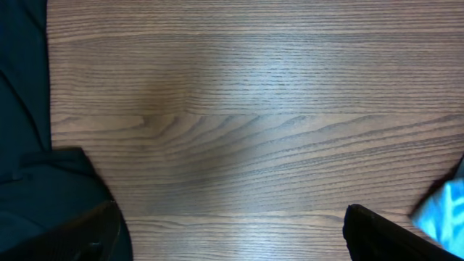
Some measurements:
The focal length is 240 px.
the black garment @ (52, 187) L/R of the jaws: left
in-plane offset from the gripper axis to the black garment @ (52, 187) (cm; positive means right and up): [-20.5, -10.2]
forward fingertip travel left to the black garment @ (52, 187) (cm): 13.8
